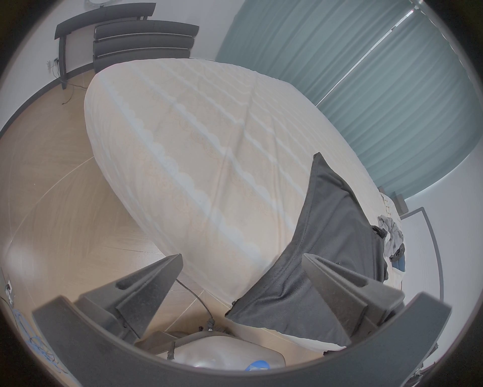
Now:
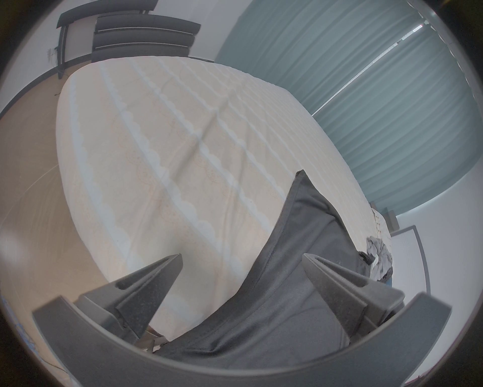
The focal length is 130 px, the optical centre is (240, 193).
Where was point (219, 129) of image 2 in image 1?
[252, 120]
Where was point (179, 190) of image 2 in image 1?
[239, 163]
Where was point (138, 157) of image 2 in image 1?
[202, 138]
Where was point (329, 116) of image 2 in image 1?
[332, 106]
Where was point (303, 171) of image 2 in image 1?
[319, 153]
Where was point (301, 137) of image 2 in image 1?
[311, 126]
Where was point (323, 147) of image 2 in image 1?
[330, 135]
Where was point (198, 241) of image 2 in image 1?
[260, 200]
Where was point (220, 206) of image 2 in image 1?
[269, 176]
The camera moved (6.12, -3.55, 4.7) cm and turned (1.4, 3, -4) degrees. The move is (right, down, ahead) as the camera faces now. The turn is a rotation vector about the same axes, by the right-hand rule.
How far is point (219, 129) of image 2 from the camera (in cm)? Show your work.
Match in image 1: (252, 120)
Lens distortion: too large to triangulate
Estimated depth ≈ 21.5 cm
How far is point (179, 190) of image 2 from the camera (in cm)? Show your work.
Match in image 1: (239, 163)
Lens distortion: small
Without the rotation = (239, 163) rotated by (-1.4, -3, 4) degrees = (234, 166)
Disparity in x = 234 - 179 = 55 px
Pixels from centre = 234 - 240 = -6 px
Depth = (focal length · move right - pixels from centre · move ahead) / disparity = (130 · 6.12 - (-6) · 4.7) / 55 = (795.6 - (-28.2)) / 55 = 823.8 / 55 = 15.0 cm
